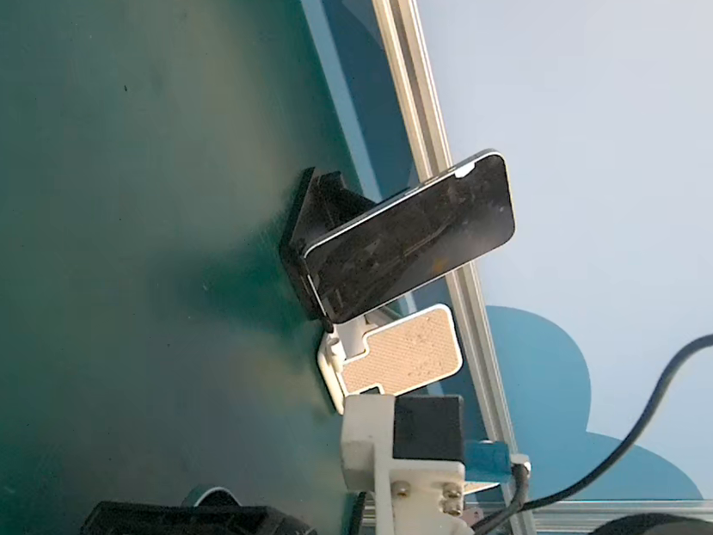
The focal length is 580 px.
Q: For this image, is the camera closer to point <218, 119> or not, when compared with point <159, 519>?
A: No
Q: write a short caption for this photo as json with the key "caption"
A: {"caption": "a phone on a stand beside a metal rail, seen from a robot's camera"}
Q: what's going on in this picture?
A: a smartphone with a dark screen leans on a black stand on a dark green surface, next to a white stand, a metal rail and some robot hardware with a cable.
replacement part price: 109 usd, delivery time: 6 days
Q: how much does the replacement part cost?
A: 109 usd
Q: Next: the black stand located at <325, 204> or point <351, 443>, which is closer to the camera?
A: point <351, 443>
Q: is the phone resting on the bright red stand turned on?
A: the stand is actually black, not red, and the phone's screen looks dark.
